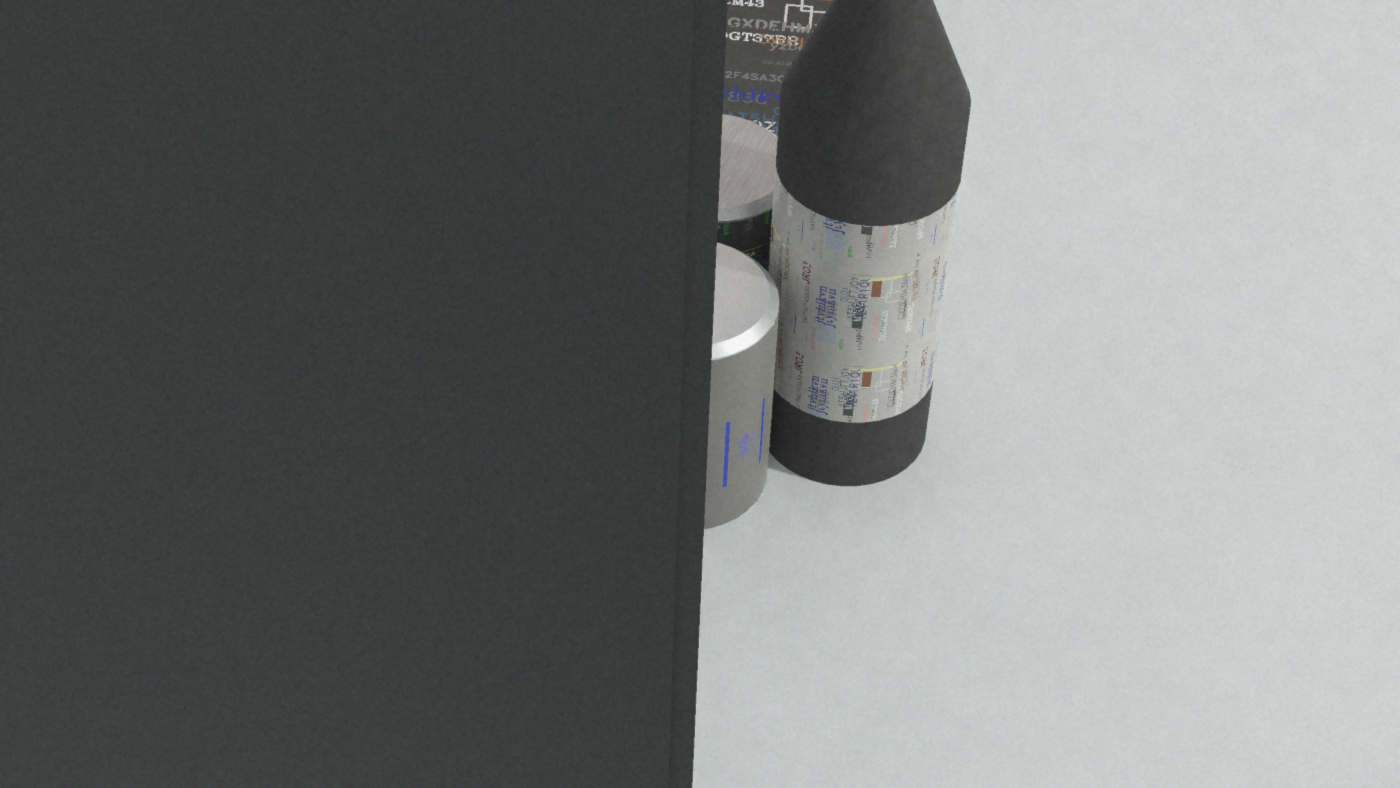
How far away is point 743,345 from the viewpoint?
93.8 cm

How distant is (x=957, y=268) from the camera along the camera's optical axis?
3.736 feet

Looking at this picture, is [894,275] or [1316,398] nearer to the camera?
[894,275]

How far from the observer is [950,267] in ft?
3.738

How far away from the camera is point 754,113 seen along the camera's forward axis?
1.180m

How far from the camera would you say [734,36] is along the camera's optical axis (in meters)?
1.227

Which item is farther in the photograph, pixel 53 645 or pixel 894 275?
pixel 894 275

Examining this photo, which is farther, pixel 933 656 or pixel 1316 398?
pixel 1316 398

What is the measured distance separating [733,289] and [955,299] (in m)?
0.198

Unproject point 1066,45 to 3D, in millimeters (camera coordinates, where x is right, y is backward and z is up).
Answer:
(200, -1275, 190)

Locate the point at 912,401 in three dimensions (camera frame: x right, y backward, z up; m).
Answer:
(0.092, -1.009, -0.003)

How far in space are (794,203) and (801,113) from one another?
43 mm

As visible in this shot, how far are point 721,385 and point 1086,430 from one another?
8.03 inches

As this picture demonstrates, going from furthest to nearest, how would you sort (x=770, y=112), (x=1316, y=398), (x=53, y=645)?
(x=770, y=112)
(x=1316, y=398)
(x=53, y=645)

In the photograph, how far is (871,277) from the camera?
3.102 feet

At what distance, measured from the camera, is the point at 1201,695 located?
0.952 metres

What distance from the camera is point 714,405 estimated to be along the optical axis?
952 mm

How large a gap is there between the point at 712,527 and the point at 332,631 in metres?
0.518

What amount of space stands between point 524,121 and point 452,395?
0.221 ft

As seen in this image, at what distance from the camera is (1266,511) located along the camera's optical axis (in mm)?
1028

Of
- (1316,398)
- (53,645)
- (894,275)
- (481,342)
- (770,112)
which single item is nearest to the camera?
(481,342)

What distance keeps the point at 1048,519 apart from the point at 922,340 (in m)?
0.103

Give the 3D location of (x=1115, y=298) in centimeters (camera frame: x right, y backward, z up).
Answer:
(20.1, -112.6, 4.6)
